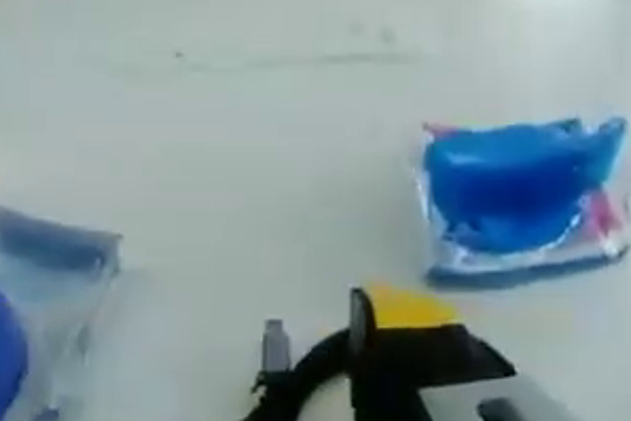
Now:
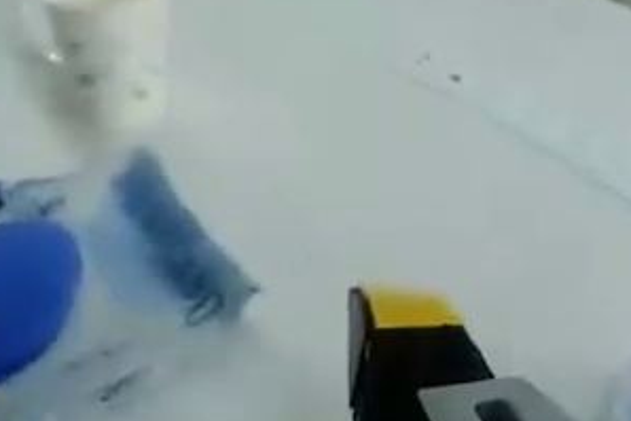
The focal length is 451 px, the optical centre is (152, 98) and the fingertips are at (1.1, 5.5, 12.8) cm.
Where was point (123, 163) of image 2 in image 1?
out of view
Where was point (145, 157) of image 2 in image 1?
[1, 211]
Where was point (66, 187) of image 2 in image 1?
out of view
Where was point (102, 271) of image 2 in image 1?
[22, 294]
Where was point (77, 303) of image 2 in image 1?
[24, 328]
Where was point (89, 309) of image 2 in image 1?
[33, 322]
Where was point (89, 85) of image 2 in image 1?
out of view
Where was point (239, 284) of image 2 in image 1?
[106, 238]
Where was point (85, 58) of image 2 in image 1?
out of view
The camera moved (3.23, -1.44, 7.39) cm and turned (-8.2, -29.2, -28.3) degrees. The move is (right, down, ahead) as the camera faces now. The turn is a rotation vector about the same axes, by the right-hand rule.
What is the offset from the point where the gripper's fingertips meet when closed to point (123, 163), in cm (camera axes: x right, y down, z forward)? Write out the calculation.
Match in image 1: out of view, so can't triangulate
Depth by eye: about 21.8 cm
Right of the camera = (x - centre x) * depth / focal length = (123 - 152) * 21.8 / 451 = -1.4 cm
Down from the camera = (y - centre y) * depth / focal length = (163 - 98) * 21.8 / 451 = 3.1 cm
Offset = (right, down, depth) - fingertips = (-1.4, 3.1, 21.8) - (1.1, 5.5, 12.8) = (-2.5, -2.4, 9.0) cm
Would closing now pinch that exact spot? no
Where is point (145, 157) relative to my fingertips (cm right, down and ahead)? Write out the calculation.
Match in image 1: (1, 211)
Lens distortion: too large to triangulate
Depth by eye: about 20.3 cm
Right of the camera = (x - centre x) * depth / focal length = (145 - 152) * 20.3 / 451 = -0.3 cm
Down from the camera = (y - centre y) * depth / focal length = (157 - 98) * 20.3 / 451 = 2.7 cm
Offset = (right, down, depth) - fingertips = (-0.3, 2.7, 20.3) - (1.1, 5.5, 12.8) = (-1.4, -2.8, 7.5) cm
Would closing now pinch that exact spot? no
